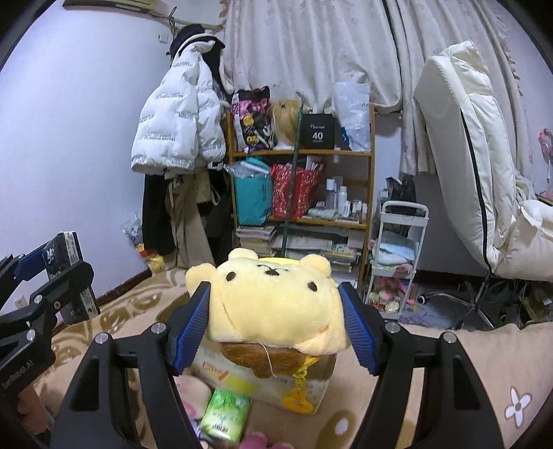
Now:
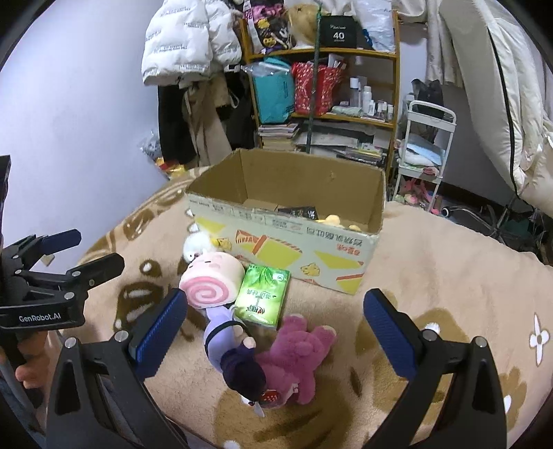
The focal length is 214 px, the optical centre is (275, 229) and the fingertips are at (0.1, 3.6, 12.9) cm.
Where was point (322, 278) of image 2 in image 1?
[281, 404]
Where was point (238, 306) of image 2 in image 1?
[204, 424]
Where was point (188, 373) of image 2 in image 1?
out of view
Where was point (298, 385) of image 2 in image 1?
out of view
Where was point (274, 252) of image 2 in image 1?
[237, 382]
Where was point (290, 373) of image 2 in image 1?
out of view
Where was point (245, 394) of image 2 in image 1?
out of view
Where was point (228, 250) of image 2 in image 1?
[196, 373]
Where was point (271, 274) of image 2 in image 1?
[234, 400]
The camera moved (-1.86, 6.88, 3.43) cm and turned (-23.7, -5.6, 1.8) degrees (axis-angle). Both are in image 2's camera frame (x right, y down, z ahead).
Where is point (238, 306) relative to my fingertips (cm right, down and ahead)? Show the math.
Same point in image 1: (204, 424)
Lens distortion: too large to triangulate
Estimated depth ≈ 22.8 cm
Right of the camera ≈ -4.2 cm
Down from the camera ≈ 8.8 cm
From the fingertips = (right, down, depth) − fingertips = (-4.2, 8.8, 22.8) − (0.1, 3.6, 12.9) = (-4.3, 5.2, 9.9) cm
Would the fingertips close on that exact spot? no
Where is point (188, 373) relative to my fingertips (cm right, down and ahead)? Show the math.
Same point in image 1: out of view, so can't triangulate
Estimated depth ≈ 20.0 cm
Right of the camera ≈ -10.6 cm
Down from the camera ≈ 17.5 cm
From the fingertips = (right, down, depth) − fingertips = (-10.6, 17.5, 20.0) − (0.1, 3.6, 12.9) = (-10.7, 13.9, 7.1) cm
Would the fingertips close on that exact spot? no
